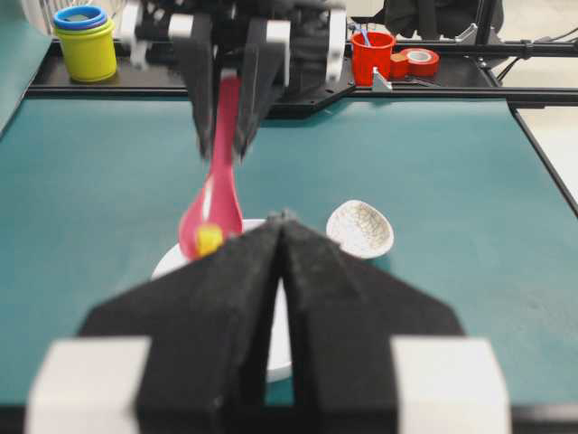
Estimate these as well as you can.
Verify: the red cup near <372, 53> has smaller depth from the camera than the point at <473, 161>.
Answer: no
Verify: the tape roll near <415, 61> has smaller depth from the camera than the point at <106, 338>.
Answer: no
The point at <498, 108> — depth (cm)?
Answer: 76.3
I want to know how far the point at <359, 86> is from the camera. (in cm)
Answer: 80.7
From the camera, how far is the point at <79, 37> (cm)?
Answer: 76.4
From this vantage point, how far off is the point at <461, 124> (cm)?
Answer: 72.5
